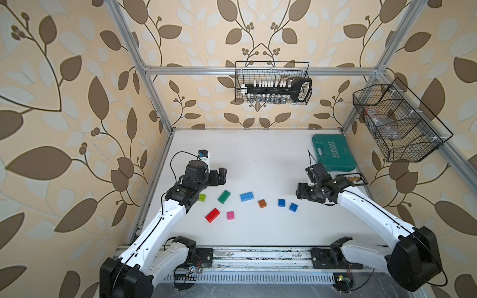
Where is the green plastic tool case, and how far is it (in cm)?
(334, 153), 103.3 cm
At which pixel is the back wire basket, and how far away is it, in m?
(246, 72), 0.924 m
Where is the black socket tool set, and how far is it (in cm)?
(294, 90), 84.9 cm
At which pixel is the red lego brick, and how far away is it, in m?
(214, 214), 0.861 m
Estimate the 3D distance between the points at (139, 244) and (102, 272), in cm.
7.8
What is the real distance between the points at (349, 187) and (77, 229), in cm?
88.6
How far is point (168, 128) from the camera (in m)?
1.237
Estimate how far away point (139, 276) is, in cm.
38.2
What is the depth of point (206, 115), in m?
1.180
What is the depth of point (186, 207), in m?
0.545
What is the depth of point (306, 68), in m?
0.908
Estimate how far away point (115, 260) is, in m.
0.406
